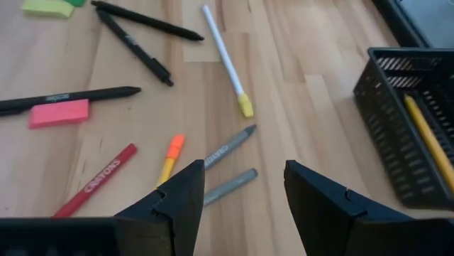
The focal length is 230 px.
Q1. Is the pink eraser seen at (59, 112) or the orange crayon seen at (171, 158) located farther from the gripper's fingertips?
A1. the pink eraser

Q2. So if the red crayon seen at (98, 177) were to go to where the orange crayon seen at (171, 158) is, what's that move in the camera's left/right, up/down and forward/back?
A2. 5.6 centimeters right / 1.4 centimeters up / 1.0 centimeters forward

